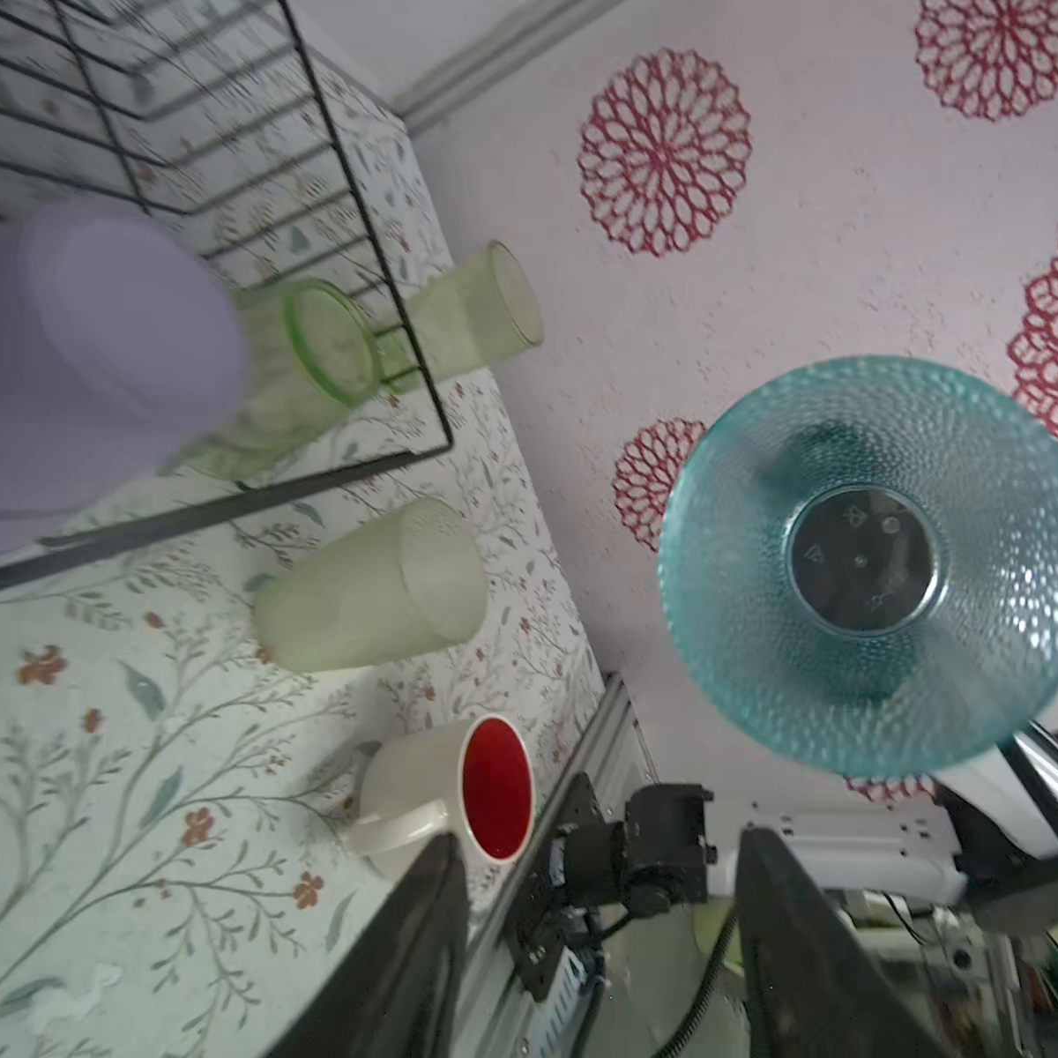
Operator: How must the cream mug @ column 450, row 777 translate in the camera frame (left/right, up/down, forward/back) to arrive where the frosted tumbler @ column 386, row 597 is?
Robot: left 2.0 cm, up 10.1 cm, back 4.3 cm
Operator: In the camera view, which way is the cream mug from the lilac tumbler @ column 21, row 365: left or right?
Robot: right
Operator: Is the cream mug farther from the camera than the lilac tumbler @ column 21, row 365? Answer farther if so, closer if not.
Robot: farther
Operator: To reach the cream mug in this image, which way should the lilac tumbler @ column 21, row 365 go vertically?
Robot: down
